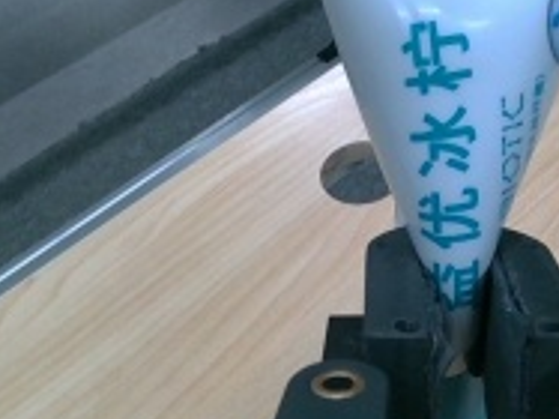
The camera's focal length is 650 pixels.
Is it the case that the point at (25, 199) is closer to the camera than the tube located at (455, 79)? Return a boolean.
false

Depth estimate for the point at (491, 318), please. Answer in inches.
3.5 inches

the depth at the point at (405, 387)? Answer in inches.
3.0 inches

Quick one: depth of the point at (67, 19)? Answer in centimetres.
167.0 centimetres

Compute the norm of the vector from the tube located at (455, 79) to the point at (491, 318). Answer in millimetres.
36 millimetres

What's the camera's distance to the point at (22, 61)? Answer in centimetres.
159.2 centimetres

